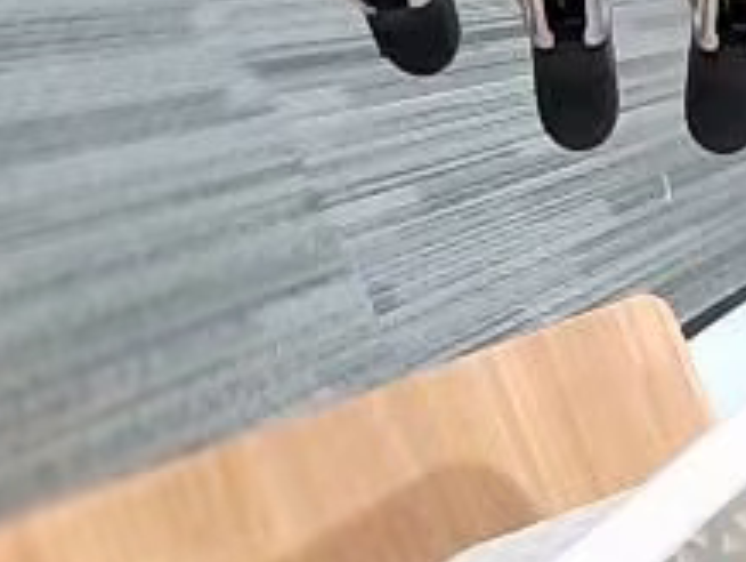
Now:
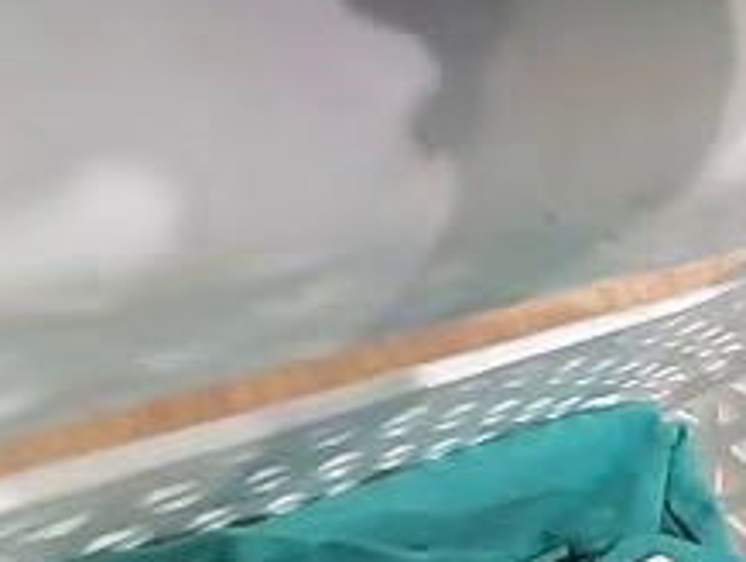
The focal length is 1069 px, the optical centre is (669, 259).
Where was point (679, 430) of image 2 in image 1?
hidden
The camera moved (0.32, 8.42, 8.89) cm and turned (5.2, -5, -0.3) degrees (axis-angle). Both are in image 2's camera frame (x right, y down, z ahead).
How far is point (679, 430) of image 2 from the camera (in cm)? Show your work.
In image 1: hidden, so can't triangulate
Estimated depth ≈ 22.7 cm
